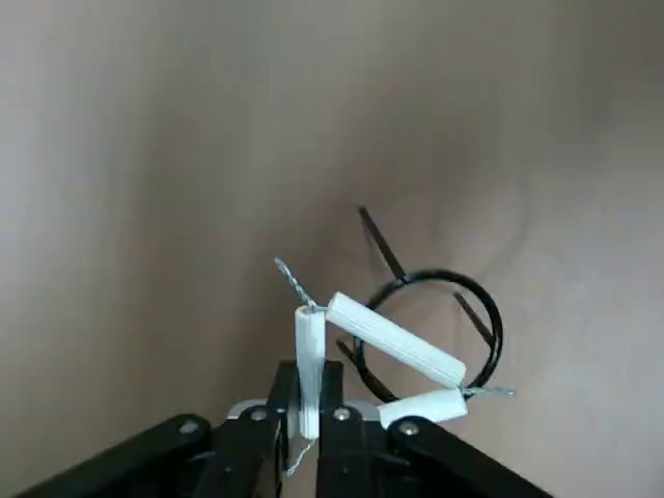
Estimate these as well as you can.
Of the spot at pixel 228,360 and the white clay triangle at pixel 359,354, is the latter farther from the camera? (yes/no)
no
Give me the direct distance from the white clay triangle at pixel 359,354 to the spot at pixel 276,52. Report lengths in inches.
9.1 inches
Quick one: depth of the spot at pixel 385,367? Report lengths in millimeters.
356 millimeters
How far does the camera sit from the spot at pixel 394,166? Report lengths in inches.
12.6 inches
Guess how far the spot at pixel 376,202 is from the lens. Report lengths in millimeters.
325 millimeters
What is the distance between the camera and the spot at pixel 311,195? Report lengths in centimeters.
32.0 centimeters
